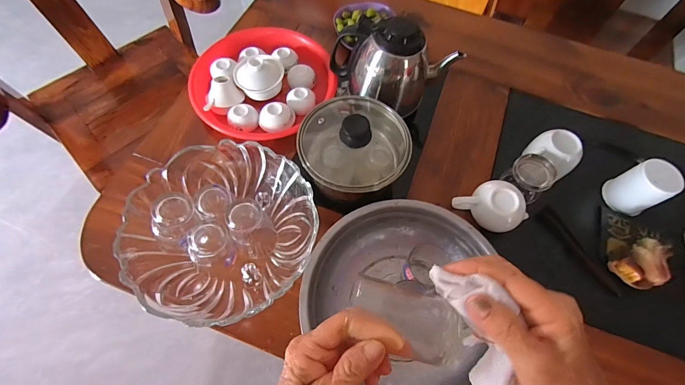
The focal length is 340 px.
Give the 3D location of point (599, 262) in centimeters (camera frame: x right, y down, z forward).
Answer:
(38.9, 10.6, 49.8)

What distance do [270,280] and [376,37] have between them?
1.244ft

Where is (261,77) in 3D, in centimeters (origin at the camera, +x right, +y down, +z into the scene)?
(-13.8, -19.8, 58.0)

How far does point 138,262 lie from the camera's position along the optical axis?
1.325 ft

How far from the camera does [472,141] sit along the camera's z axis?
0.594 metres

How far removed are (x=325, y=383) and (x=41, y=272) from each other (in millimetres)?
1427

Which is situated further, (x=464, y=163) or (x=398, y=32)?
(x=464, y=163)

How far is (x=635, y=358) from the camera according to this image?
445 millimetres

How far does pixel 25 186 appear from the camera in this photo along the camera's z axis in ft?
4.416

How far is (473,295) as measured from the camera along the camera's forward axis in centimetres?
23.1

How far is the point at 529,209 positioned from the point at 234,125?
20.03 inches

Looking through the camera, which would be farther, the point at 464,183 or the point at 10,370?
the point at 10,370

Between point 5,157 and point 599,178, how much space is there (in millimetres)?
2002

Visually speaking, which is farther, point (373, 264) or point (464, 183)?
point (464, 183)

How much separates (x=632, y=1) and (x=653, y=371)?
4.887 ft

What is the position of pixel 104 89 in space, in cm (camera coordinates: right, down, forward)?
(-76.8, -33.2, 110.4)

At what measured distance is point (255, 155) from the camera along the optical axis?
1.557 feet

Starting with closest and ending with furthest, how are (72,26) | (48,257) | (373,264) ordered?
(373,264)
(72,26)
(48,257)

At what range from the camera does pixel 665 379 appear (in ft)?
1.422

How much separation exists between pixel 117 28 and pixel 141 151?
167.6cm

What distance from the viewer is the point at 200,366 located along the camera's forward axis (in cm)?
103.3

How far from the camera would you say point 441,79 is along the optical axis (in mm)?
658

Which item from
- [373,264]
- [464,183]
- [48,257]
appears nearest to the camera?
[373,264]
